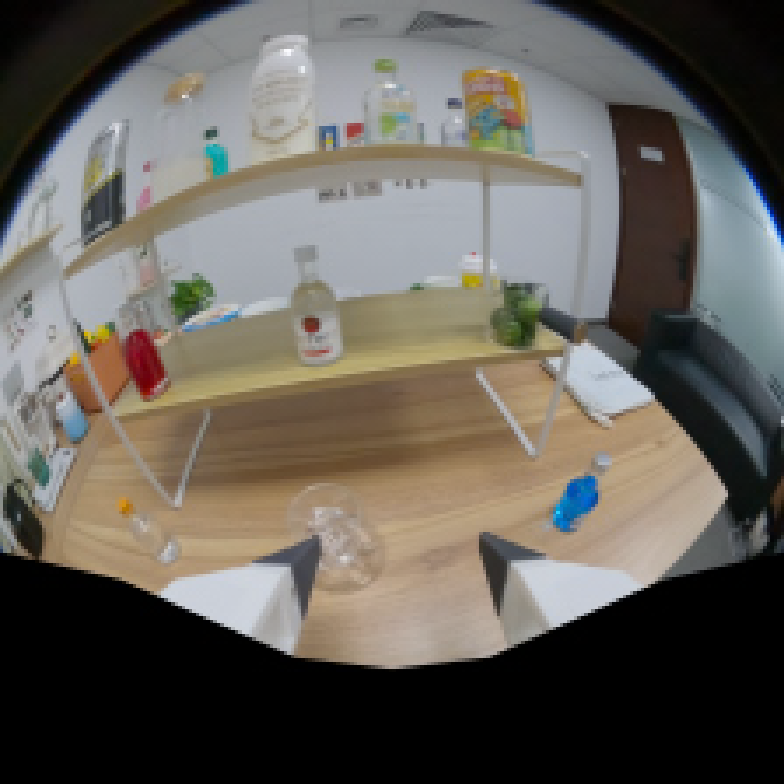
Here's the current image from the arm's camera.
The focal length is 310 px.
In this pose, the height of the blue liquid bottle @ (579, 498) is 10.1 cm.
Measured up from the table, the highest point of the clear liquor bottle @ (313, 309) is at 25.1 cm.
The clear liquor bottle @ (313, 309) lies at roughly 22.2 cm from the camera.
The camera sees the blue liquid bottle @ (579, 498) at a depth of 23.9 cm.
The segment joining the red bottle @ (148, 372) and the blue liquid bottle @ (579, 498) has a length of 42.7 cm.
